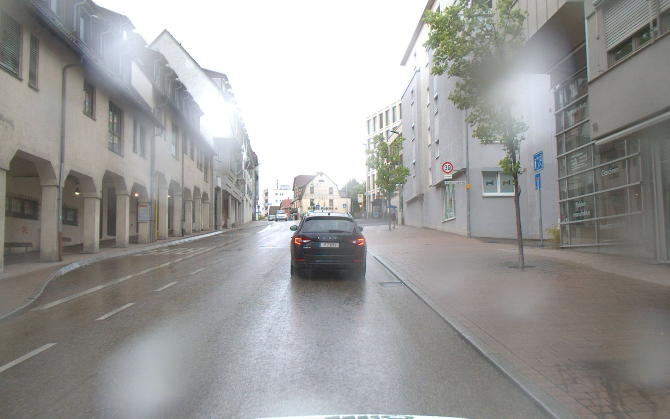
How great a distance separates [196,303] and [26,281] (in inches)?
254

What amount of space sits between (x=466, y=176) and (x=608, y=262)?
1565cm

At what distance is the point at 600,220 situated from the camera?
16.5m

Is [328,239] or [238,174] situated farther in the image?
[238,174]

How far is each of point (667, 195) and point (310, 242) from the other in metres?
8.06

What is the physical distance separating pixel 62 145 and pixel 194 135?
2196 cm

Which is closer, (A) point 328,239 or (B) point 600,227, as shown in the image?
(A) point 328,239

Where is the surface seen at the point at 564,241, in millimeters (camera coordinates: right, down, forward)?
(7422, 1107, 18706)

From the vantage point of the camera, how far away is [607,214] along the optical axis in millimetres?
17040

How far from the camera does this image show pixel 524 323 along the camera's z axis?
7.50m

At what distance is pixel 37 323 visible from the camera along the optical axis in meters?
8.36

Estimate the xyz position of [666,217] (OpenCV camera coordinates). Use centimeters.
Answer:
(731, 24, 1262)

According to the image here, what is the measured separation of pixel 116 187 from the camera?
28.4 m

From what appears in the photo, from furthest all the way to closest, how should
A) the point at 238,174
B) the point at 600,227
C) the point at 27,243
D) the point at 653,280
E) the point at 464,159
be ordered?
the point at 238,174 > the point at 464,159 > the point at 27,243 > the point at 600,227 > the point at 653,280

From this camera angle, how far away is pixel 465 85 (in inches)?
546

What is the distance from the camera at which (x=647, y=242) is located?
14.0 m

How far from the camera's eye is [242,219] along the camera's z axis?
61398 millimetres

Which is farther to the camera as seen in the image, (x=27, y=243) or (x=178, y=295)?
(x=27, y=243)

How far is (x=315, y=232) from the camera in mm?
12163

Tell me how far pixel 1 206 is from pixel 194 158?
2586cm

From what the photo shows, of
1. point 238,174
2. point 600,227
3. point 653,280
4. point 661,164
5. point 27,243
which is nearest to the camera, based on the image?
point 653,280

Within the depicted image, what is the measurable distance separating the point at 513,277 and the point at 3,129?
13172mm

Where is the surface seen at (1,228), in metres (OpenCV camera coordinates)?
(-8.76, 0.55, 14.55)
